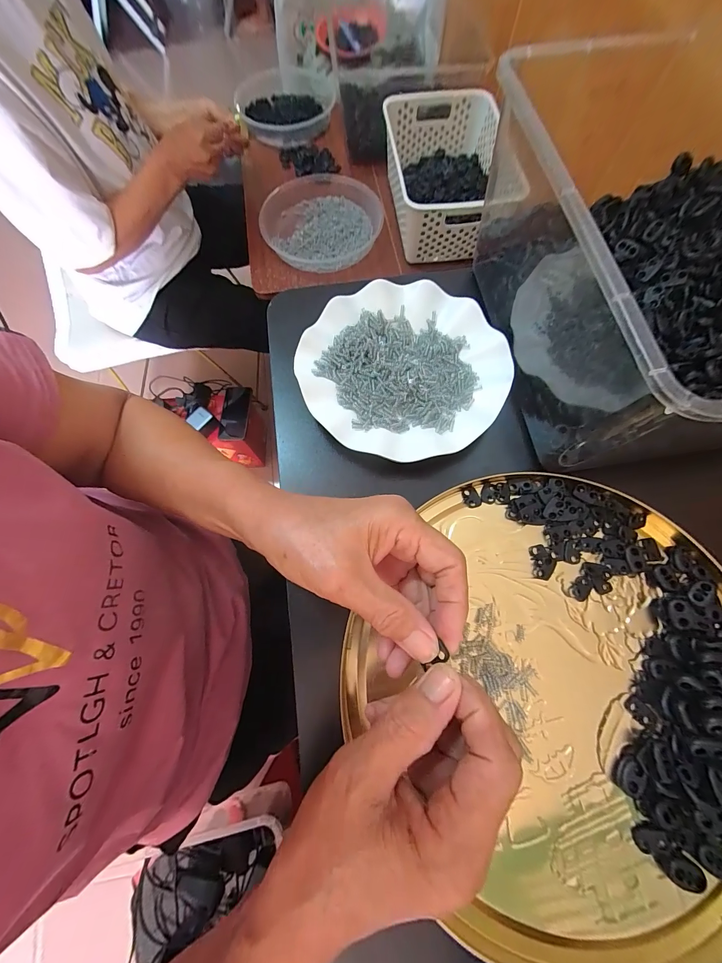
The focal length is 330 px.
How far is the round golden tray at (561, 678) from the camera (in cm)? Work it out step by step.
Edge pixels: (564, 475), (564, 962)
Actual span: about 33.7 cm
Span in the image = 962 - 475 = 487 px
Distance = focal length * actual span / span in the image = 330 * 33.7 / 487 = 22.8 cm
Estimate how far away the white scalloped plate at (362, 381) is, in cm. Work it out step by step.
Edge pixels: (294, 370), (514, 370)
Actual span: about 20.3 cm
Span in the image = 514 - 294 = 220 px
Distance = focal length * actual span / span in the image = 330 * 20.3 / 220 = 30.4 cm
